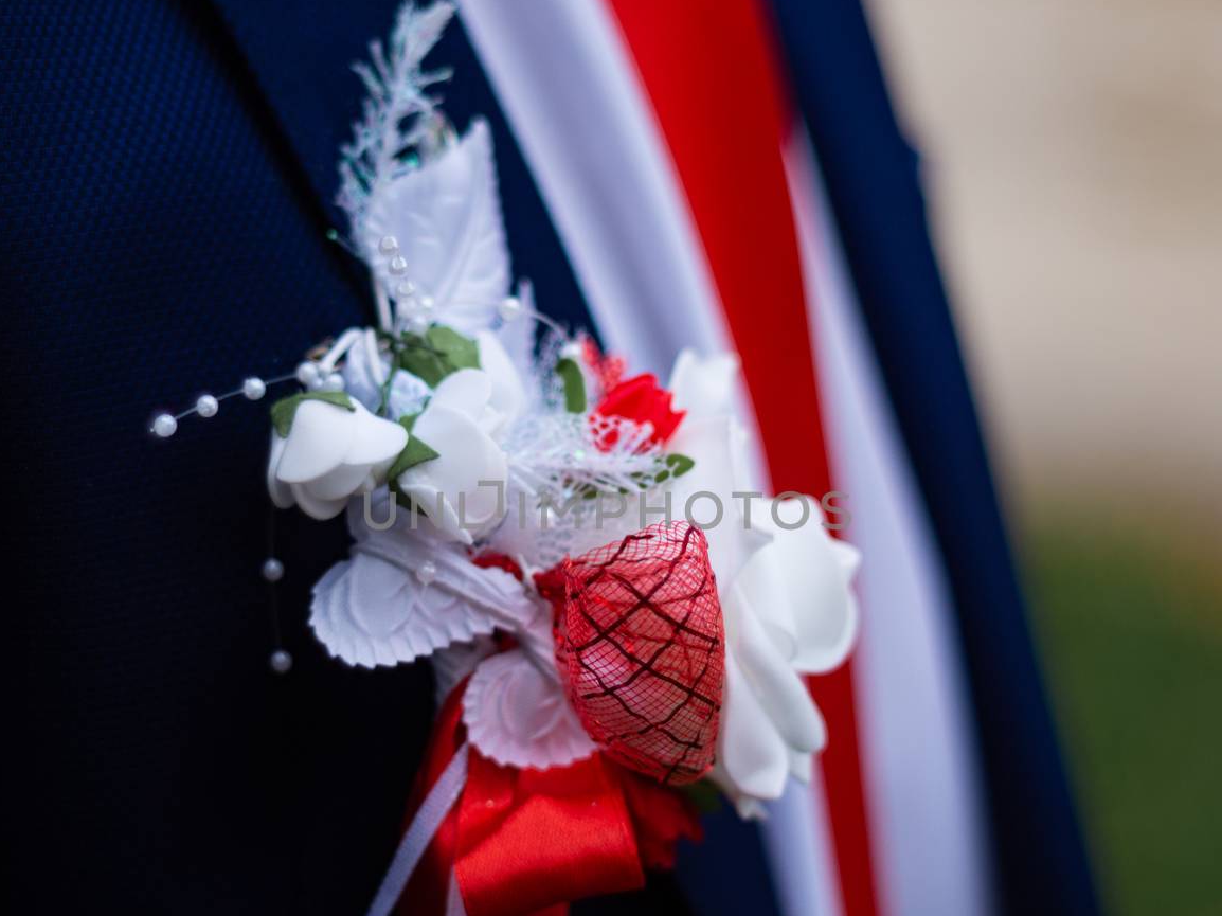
**Question:** Checking: how far is pixel (99,779) from my camera right now? Reply in plain English.
**Answer:** Around 33.1 cm.

**Question:** How far into the scene is the red satin ribbon at pixel (518,887), counting from the camera? Reply in plain English.
**Answer:** Somewhere near 31.7 cm.

**Question:** Where along the depth axis is the white feather sprig at pixel (392,105), counting from the camera? Reply in plain English.
**Answer:** Close to 33.5 cm.

**Question:** Depth reading at the red mesh-covered bud? Reply in plain English.
**Answer:** Maybe 31.0 cm.

**Question:** How far does the camera sit from the white foam rose at pixel (760,591)? Reply in plain English.
**Answer:** The camera is 33.1 cm from the white foam rose at pixel (760,591).

**Question:** Checking: how far is the white flower petal at pixel (447,232) from my camera right now? Reply in plain English.
**Answer:** I'd say 34.1 cm.

